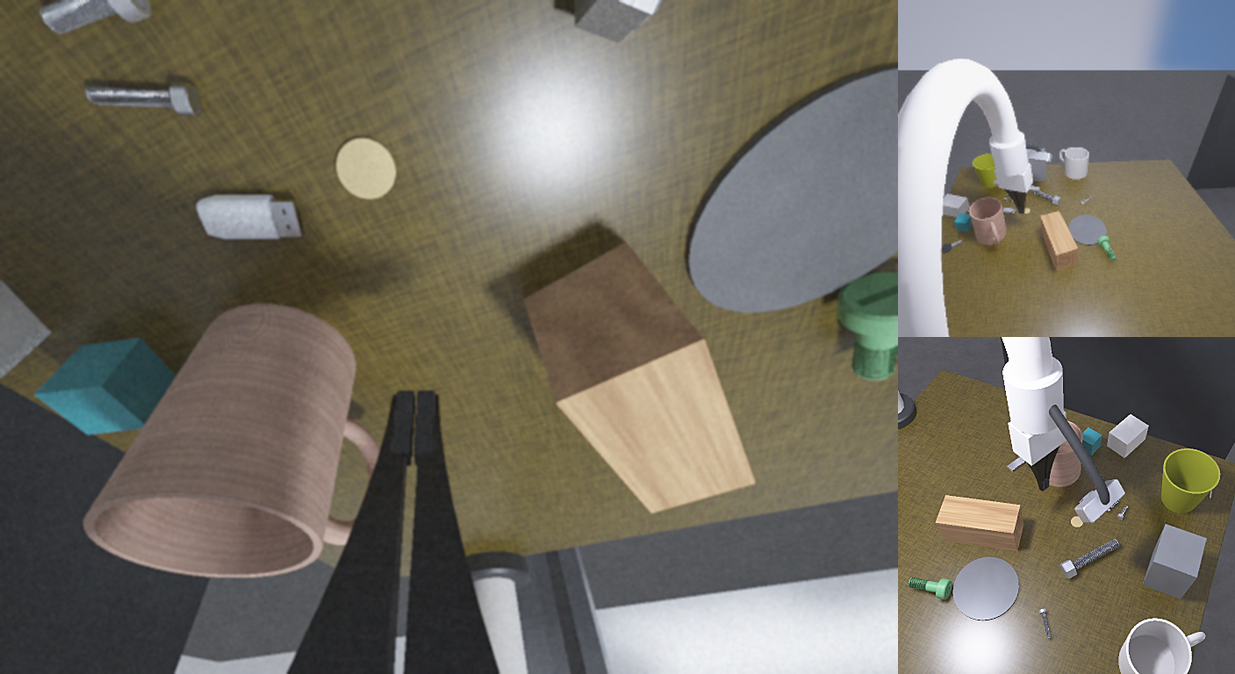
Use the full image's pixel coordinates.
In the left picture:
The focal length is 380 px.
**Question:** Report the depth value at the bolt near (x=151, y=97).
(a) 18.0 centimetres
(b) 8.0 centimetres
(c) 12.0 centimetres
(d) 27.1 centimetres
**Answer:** (c)

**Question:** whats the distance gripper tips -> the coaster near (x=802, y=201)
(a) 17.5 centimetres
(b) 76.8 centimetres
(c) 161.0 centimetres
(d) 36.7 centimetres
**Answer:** (a)

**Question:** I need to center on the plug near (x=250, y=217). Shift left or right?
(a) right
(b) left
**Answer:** (b)

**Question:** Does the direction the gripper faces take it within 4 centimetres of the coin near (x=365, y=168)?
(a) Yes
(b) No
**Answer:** (b)

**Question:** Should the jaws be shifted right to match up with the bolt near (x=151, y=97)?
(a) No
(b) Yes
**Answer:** (a)

